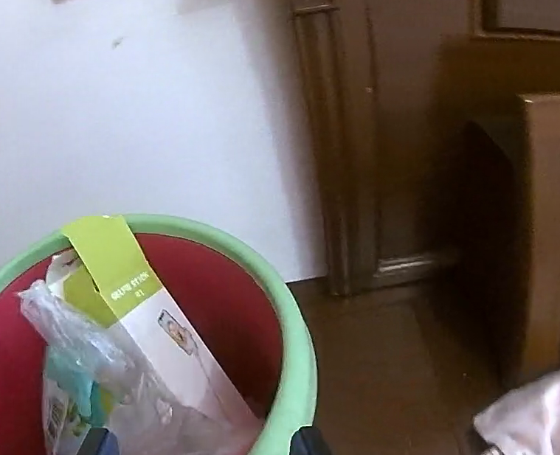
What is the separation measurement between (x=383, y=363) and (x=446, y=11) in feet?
1.213

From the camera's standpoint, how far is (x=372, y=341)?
0.514 meters

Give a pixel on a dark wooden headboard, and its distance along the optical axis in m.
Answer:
[538,12], 0.345 m

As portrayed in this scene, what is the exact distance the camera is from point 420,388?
0.455 metres

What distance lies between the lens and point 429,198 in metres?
0.486

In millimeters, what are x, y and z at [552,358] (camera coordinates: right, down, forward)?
(290, 118, 401)

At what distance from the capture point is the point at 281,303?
0.229m

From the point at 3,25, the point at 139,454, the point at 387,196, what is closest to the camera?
the point at 139,454

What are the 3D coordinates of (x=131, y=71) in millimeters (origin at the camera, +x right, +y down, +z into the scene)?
(-130, -149, 392)

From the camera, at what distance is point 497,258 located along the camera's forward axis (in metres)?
0.434

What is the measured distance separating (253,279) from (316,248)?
11.77 inches

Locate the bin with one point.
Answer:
(295, 373)

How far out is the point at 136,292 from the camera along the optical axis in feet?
0.929

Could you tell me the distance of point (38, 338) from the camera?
0.311 m

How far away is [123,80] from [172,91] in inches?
1.85

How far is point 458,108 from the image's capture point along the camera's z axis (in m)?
0.420

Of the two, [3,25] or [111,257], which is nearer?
[111,257]

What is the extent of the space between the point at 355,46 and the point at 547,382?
1.136 feet

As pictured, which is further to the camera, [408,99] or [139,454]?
[408,99]
